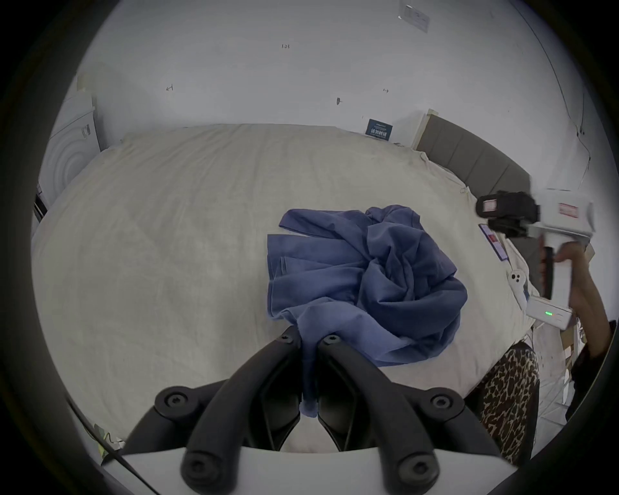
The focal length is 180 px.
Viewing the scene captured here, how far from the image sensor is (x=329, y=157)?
0.55 metres

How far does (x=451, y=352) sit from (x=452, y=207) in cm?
50.2

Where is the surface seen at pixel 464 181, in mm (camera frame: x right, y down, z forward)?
(762, -327, 652)

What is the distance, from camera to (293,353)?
0.08m

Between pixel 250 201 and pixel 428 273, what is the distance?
326 mm

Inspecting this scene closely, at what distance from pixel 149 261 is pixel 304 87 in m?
1.06

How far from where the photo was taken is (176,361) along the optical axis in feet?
0.47

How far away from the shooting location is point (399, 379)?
17.4cm

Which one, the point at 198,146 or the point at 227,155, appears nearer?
the point at 227,155

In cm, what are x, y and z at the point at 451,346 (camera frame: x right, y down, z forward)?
(22.7, 15.9, 20.7)

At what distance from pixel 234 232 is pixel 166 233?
0.13 meters

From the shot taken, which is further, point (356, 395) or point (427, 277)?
point (427, 277)

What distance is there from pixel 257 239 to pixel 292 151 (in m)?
0.39

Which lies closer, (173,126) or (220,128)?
(220,128)

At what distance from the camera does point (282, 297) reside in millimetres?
211

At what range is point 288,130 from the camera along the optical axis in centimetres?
72.1

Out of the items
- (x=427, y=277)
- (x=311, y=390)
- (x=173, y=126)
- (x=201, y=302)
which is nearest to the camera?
(x=311, y=390)

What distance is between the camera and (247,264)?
0.811 ft

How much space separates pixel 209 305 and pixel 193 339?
48 mm

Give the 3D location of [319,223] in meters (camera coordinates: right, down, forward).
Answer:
(0.015, -0.041, 0.302)

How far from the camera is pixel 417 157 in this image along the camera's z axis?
2.654 ft

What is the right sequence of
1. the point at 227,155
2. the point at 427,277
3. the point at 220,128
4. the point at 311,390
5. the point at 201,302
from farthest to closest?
the point at 220,128 > the point at 227,155 > the point at 427,277 > the point at 201,302 > the point at 311,390

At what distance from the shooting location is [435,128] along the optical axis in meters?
0.77
